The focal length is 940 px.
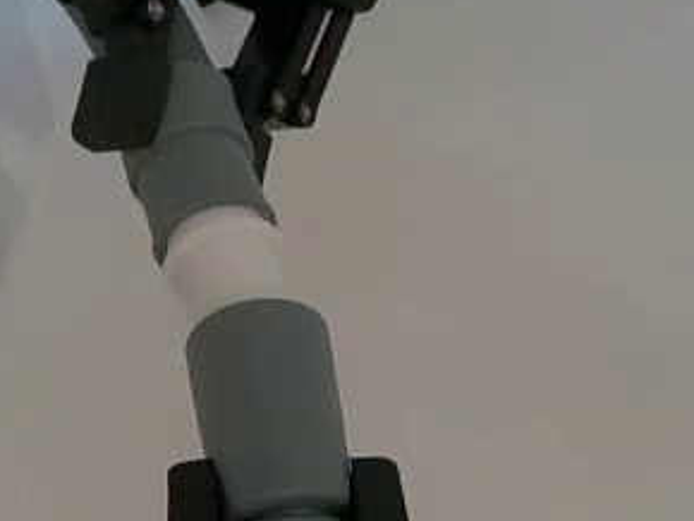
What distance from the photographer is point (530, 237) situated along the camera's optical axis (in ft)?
1.802

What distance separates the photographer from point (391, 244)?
600 millimetres

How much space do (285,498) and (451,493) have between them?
327mm

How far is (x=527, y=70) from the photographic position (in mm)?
637

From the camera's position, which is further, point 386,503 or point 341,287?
point 341,287

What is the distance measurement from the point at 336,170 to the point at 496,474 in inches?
10.68

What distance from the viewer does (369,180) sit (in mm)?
643

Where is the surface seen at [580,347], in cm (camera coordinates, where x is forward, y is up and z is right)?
(49.0, -4.5, 11.7)

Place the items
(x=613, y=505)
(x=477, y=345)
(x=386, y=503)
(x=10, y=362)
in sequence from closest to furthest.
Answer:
1. (x=386, y=503)
2. (x=10, y=362)
3. (x=613, y=505)
4. (x=477, y=345)

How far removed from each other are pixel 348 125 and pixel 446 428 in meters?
0.270

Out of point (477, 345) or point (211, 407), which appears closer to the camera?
point (211, 407)

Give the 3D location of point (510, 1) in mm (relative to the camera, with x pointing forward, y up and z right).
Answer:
(694, 179, 112)

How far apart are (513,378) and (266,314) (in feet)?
1.106

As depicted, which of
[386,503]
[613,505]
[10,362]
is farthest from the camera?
[613,505]

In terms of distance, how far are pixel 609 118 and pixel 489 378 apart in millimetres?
182

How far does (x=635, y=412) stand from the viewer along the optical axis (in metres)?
0.454

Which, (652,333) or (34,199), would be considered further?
(652,333)

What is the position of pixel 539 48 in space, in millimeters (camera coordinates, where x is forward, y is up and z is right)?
(645, 135, 123)

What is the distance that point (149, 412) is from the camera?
0.387 meters

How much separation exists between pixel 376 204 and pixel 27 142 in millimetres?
285

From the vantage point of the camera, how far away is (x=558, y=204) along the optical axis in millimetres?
556

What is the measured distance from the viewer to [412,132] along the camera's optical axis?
0.649 metres

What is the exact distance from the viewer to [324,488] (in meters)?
0.163
